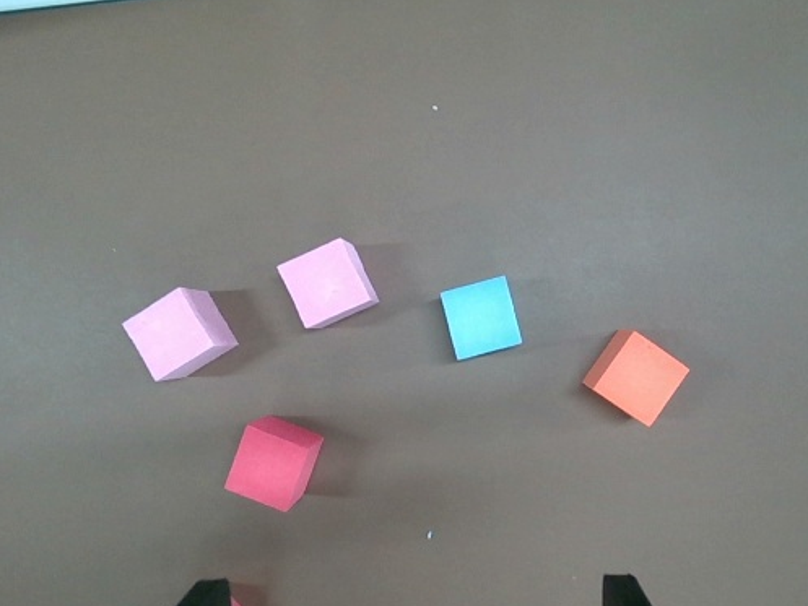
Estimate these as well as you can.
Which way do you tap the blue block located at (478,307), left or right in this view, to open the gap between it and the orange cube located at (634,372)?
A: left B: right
A
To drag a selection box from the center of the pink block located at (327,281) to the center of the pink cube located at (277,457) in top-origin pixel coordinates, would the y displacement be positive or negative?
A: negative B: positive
B
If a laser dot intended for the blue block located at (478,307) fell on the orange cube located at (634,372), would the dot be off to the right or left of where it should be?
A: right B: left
A
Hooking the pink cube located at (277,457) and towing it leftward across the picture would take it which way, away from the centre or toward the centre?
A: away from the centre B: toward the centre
A
